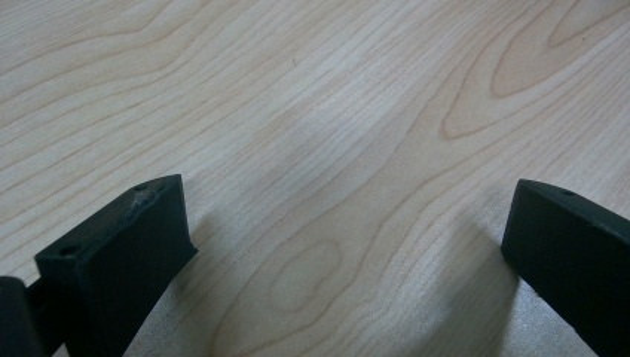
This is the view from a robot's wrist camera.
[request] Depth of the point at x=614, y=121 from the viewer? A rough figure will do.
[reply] 11cm
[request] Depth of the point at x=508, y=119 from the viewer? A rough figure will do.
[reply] 11cm
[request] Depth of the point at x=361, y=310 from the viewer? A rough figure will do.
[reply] 9cm
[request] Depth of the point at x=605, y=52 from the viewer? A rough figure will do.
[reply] 13cm
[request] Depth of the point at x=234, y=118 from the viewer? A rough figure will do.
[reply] 11cm
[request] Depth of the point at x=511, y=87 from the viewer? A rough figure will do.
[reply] 12cm
